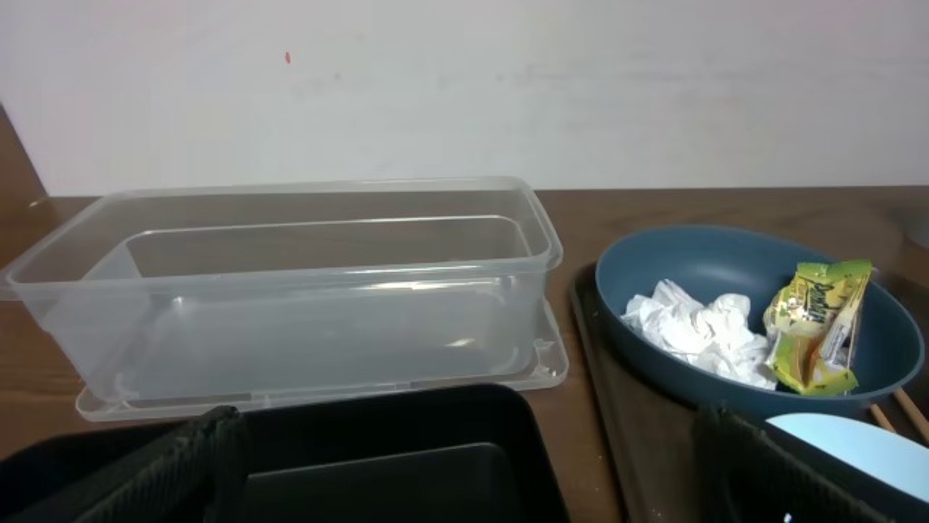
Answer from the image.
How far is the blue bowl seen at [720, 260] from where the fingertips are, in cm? 37.9
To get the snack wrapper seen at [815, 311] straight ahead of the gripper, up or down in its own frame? down
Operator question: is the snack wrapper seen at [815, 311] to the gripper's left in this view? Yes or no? No.
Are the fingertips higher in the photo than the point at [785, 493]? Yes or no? Yes.
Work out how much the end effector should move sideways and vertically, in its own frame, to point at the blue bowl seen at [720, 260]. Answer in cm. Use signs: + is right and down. [21.8, 10.4]
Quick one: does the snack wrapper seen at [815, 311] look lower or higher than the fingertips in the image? Higher.
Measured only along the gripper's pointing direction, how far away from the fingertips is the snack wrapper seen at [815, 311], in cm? 20.3
